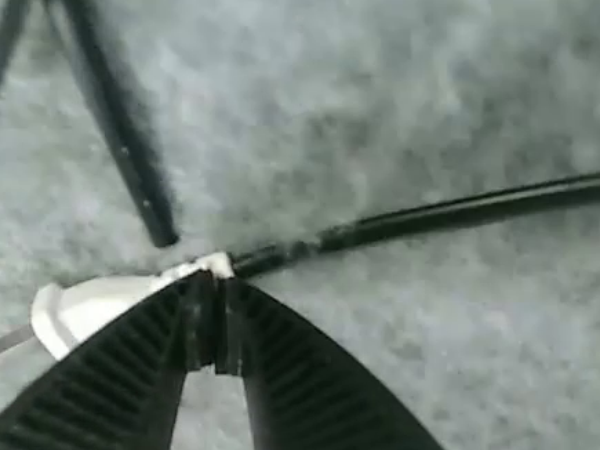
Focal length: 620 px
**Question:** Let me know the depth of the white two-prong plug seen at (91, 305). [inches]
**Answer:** Roughly 5.0 in from the viewpoint.

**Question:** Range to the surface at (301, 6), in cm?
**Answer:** I'd say 9.3 cm.

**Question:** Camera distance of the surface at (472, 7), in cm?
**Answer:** 9.4 cm.

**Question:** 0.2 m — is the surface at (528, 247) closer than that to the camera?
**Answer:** Yep.

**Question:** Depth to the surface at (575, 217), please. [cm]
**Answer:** About 11.7 cm.

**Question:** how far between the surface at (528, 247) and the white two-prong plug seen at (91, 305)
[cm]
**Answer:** It comes to 8.6 cm.

